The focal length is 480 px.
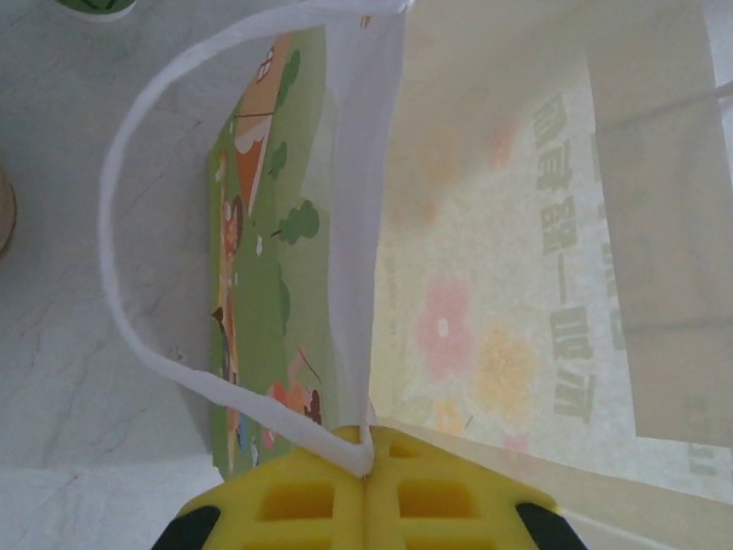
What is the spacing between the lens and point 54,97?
288 millimetres

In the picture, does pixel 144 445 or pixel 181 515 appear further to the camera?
pixel 144 445

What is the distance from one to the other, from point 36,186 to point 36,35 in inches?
3.74

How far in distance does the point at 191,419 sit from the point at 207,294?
82 millimetres

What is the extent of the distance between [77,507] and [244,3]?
0.36m

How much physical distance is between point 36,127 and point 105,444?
0.647 feet

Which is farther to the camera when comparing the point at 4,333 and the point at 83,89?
the point at 83,89

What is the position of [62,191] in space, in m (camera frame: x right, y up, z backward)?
(-0.187, 0.051, -0.286)

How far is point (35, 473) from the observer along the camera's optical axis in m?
0.27

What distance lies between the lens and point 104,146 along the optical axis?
29.8 cm

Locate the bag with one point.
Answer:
(502, 286)

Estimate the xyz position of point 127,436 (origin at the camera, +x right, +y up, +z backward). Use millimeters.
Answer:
(-148, -100, -289)

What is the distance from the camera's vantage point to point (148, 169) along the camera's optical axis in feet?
1.01

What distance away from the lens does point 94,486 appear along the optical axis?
0.28m

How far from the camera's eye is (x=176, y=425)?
0.30 meters

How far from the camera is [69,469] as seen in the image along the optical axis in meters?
0.27

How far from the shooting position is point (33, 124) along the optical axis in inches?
11.10

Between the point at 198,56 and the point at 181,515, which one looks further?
the point at 198,56
